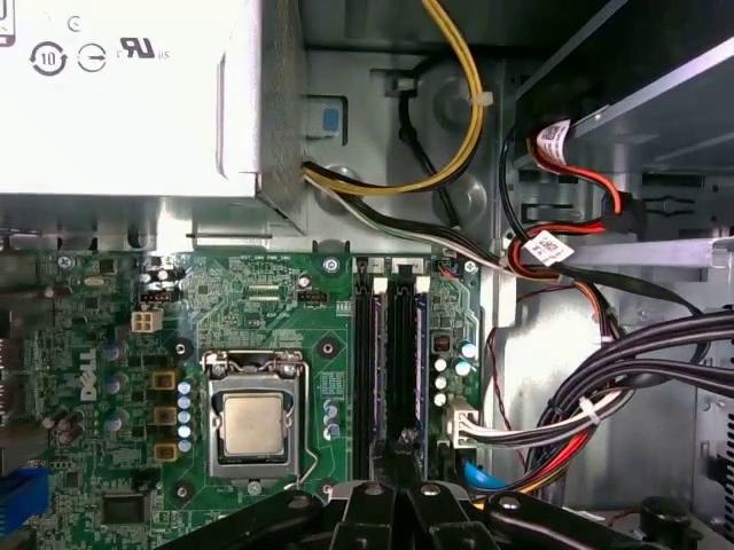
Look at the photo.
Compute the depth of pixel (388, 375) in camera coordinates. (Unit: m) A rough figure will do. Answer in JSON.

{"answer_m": 0.23}

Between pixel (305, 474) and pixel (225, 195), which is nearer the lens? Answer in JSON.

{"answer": "pixel (225, 195)"}

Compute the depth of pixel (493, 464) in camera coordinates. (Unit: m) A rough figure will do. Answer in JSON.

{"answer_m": 0.26}

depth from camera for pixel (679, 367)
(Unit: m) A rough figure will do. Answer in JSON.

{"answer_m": 0.17}

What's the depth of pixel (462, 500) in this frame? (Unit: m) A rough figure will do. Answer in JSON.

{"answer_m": 0.10}

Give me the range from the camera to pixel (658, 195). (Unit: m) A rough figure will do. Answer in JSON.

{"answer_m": 0.25}

